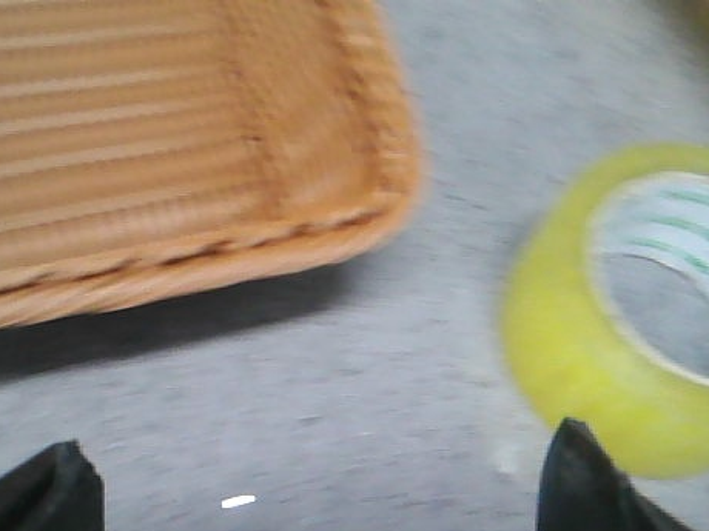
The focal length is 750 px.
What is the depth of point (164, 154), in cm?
28.7
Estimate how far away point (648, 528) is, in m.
0.086
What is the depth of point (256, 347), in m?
0.267
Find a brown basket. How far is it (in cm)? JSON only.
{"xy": [59, 157], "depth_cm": 28.1}
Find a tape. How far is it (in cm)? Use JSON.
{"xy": [697, 211], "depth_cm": 27.7}
